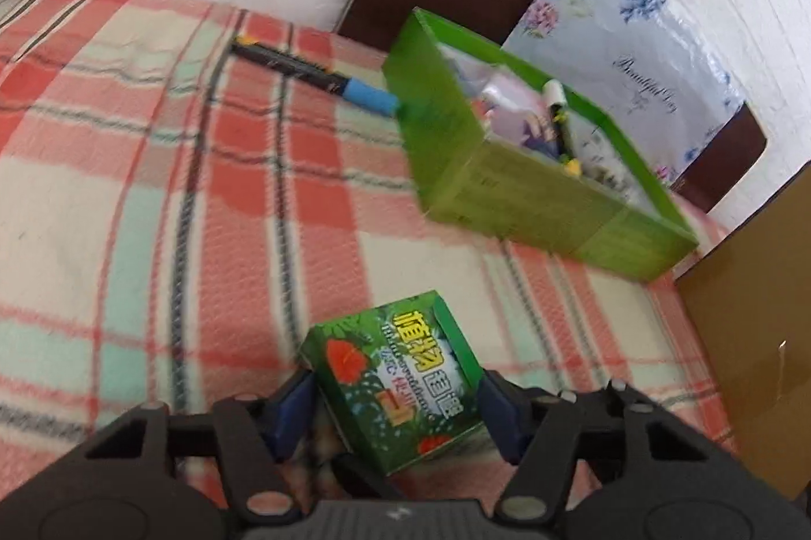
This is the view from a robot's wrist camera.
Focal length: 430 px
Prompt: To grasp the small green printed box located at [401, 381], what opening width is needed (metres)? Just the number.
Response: 0.059

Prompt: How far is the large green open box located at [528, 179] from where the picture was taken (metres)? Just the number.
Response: 0.237

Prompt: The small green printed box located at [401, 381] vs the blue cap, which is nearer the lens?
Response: small green printed box

